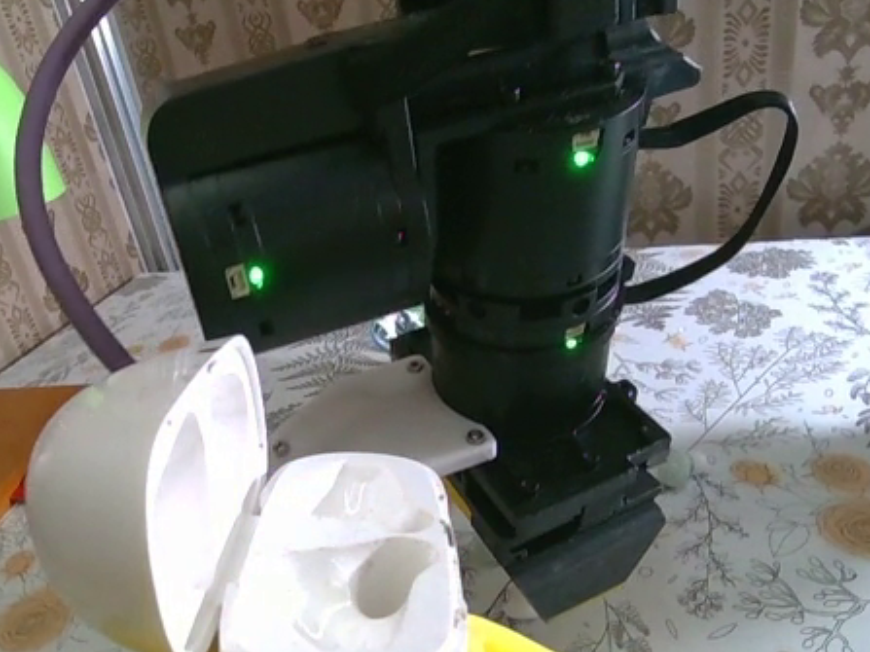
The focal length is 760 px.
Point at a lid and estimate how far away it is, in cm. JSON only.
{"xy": [146, 470], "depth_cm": 5.9}
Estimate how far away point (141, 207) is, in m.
0.87
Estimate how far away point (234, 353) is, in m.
0.08
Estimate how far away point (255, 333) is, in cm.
18.4
